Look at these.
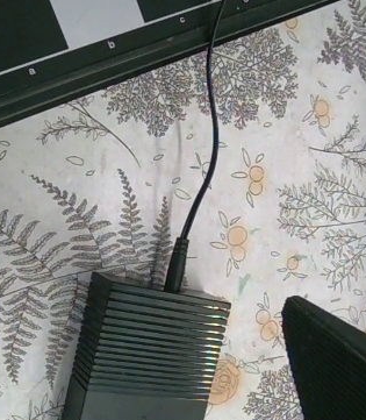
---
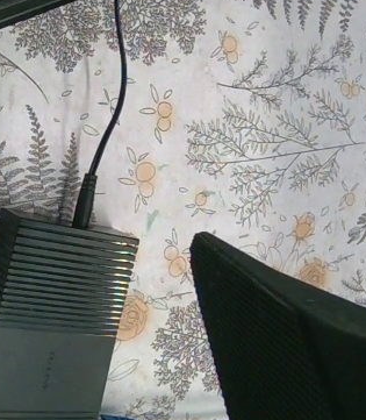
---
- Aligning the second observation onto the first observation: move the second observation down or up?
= down
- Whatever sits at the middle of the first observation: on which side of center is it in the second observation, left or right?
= left
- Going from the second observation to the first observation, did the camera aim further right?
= no
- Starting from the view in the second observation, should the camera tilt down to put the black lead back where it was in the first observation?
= no
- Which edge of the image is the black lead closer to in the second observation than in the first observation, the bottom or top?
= top
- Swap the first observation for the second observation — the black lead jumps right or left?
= left
